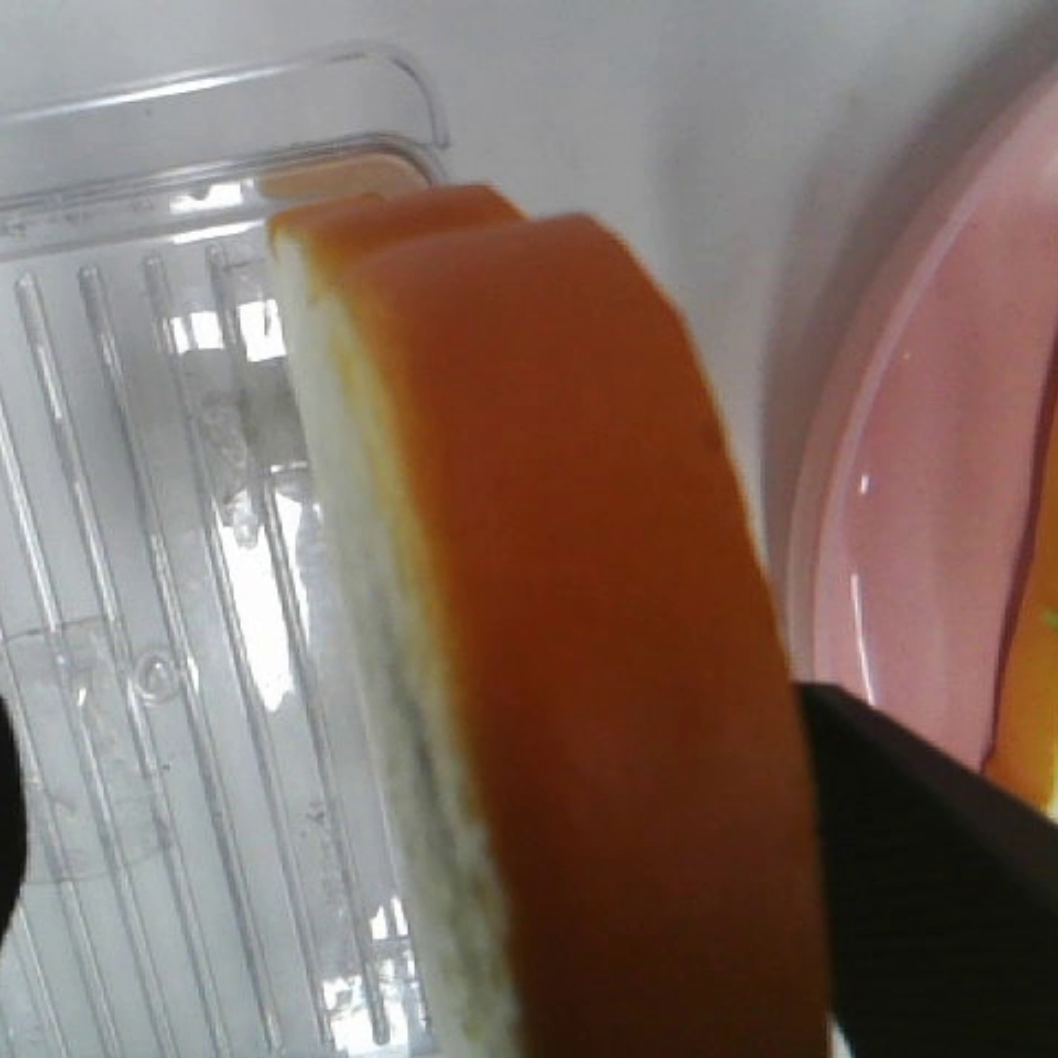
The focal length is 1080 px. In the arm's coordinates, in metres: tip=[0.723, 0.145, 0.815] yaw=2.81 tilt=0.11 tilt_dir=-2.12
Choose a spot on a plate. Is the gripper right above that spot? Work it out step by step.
Plate: pixel (922, 439)
Going straight down, the gripper lands at: (374, 535)
Error right in the image ~ 0.096 m
Error up in the image ~ 0.022 m
Image right, in the arm's axes = (cos(yaw), sin(yaw)) = (cos(2.81), sin(2.81)) = (-0.946, 0.326)
Image up, in the arm's axes = (-sin(yaw), cos(yaw)) = (-0.326, -0.946)
Move = error right * image right + error up * image up = 0.096 * (-0.946, 0.326) + 0.022 * (-0.326, -0.946) = (-0.098, 0.010) m
Goal = tip + move = (0.723, 0.145) + (-0.098, 0.010) = (0.625, 0.155) m
Distance to move = sqrt((-0.098)**2 + 0.010**2) = 0.099 m
Lined up (within 0.02 m)? 0.099 >= 0.02, so no
